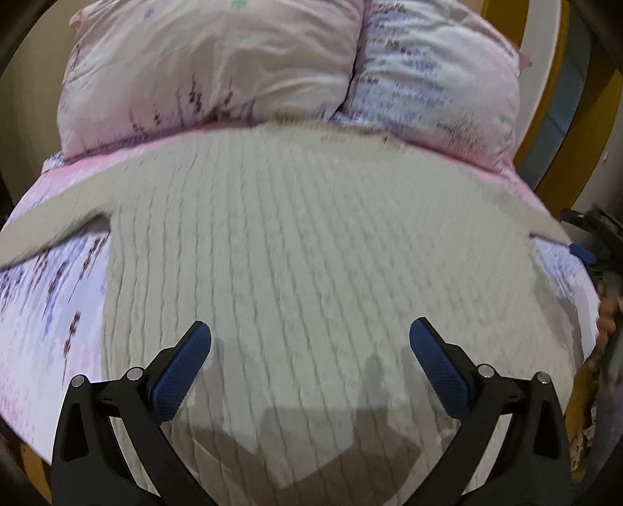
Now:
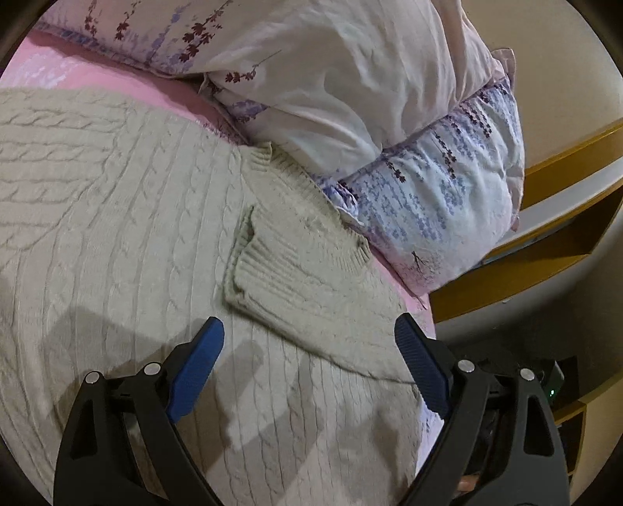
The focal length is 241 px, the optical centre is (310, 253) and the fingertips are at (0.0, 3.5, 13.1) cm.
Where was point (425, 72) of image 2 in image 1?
[306, 19]
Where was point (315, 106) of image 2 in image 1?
[274, 81]
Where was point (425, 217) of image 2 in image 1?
[418, 92]
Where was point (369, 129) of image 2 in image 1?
[323, 69]
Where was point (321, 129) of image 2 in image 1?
[289, 89]
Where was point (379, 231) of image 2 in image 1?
[394, 123]
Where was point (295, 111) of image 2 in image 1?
[267, 91]
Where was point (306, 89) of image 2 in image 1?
[260, 79]
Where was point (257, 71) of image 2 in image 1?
[232, 89]
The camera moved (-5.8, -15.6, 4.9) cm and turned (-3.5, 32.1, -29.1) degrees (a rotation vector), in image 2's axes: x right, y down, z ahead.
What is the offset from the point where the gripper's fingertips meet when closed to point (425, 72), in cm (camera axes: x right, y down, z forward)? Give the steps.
Same point in image 1: (306, 19)
Lens distortion: too large to triangulate
Depth by eye ≈ 14.9 cm
Right of the camera ≈ 10.1 cm
Down from the camera ≈ -16.0 cm
Offset = (right, down, depth) - fingertips = (10.1, -16.0, 14.9) - (0.0, 3.5, 13.1) = (10.1, -19.5, 1.8) cm
Would the fingertips close on that exact spot? no
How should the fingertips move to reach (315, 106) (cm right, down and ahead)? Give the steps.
Same point in image 1: (274, 81)
Lens distortion: too large to triangulate
Depth by eye ≈ 16.3 cm
Right of the camera ≈ 0.4 cm
Down from the camera ≈ -11.6 cm
Offset = (right, down, depth) - fingertips = (0.4, -11.6, 16.3) - (0.0, 3.5, 13.1) = (0.4, -15.1, 3.2) cm
Would the fingertips close on that exact spot? no
